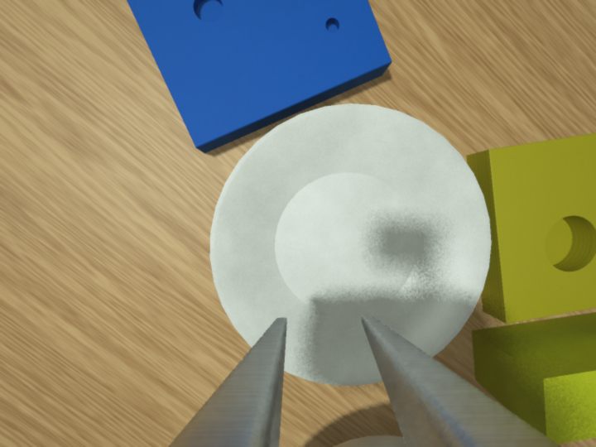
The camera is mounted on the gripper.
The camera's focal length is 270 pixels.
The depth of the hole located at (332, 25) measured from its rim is 5 mm.
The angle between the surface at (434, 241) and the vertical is 65°.
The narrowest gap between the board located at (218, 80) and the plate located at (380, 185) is 9 mm.
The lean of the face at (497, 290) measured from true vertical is 0°.
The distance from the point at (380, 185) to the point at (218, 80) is 117 mm.
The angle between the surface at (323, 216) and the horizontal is 0°.
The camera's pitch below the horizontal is 85°.
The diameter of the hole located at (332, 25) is 8 mm.
